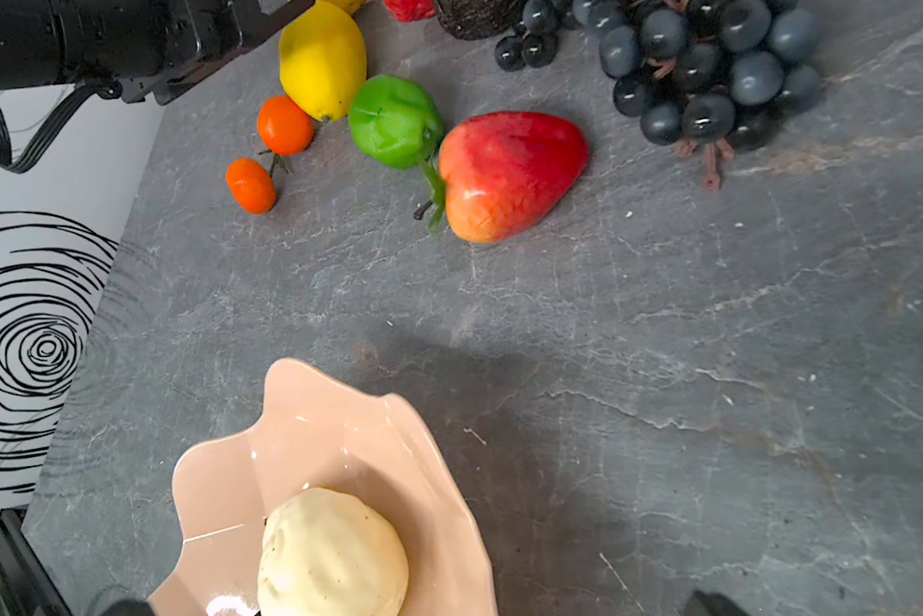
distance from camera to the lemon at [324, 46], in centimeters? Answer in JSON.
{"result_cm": 39.7}
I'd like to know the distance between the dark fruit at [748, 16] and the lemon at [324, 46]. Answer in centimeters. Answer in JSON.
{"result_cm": 27.1}
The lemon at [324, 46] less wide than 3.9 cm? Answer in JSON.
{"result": false}
